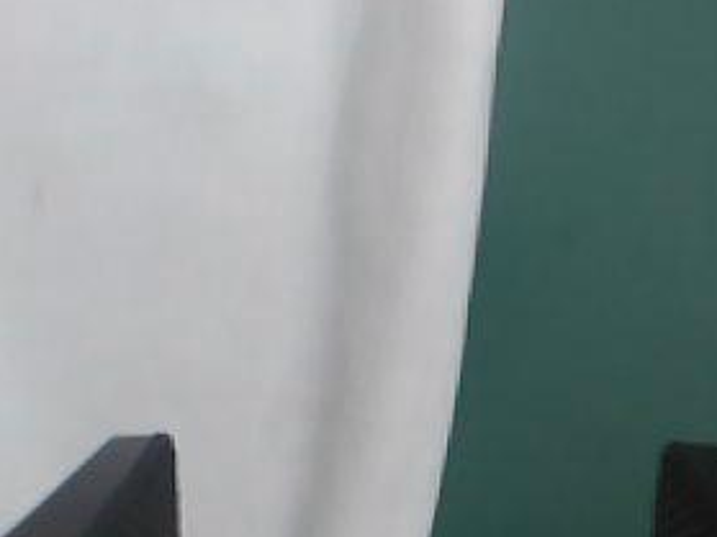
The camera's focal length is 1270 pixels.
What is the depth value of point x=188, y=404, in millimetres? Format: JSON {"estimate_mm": 226}
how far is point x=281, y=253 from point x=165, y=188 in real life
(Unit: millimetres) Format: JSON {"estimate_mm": 23}
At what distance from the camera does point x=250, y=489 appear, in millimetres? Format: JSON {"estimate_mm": 233}
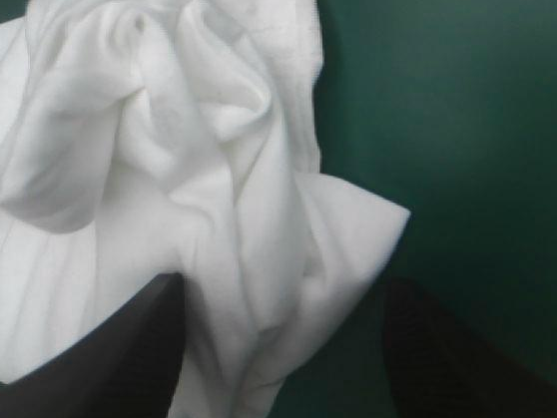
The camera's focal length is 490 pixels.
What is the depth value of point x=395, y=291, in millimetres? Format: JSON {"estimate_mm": 111}
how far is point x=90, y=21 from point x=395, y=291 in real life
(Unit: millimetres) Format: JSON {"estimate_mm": 87}
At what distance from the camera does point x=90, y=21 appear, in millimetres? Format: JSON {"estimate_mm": 101}
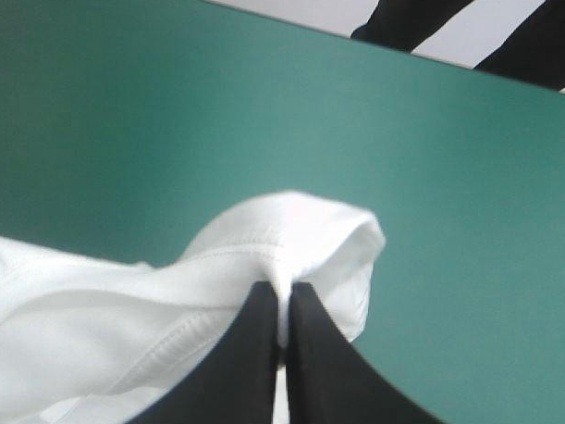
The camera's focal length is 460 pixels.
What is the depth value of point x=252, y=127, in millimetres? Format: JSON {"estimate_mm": 335}
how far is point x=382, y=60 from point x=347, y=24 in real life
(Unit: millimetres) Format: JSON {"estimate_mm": 1061}
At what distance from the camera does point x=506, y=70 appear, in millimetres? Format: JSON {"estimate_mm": 931}
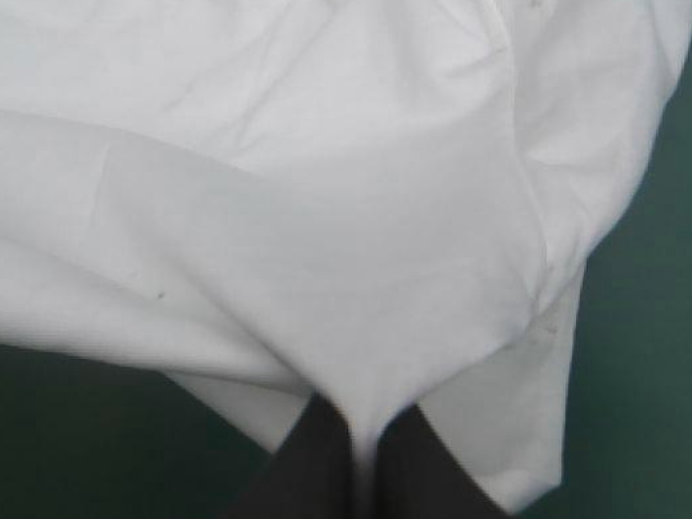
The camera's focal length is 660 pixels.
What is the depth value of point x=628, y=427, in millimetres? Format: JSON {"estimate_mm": 234}
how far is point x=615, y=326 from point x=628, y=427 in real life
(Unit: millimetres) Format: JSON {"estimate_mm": 36}
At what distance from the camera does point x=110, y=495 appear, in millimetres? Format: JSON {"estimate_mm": 272}
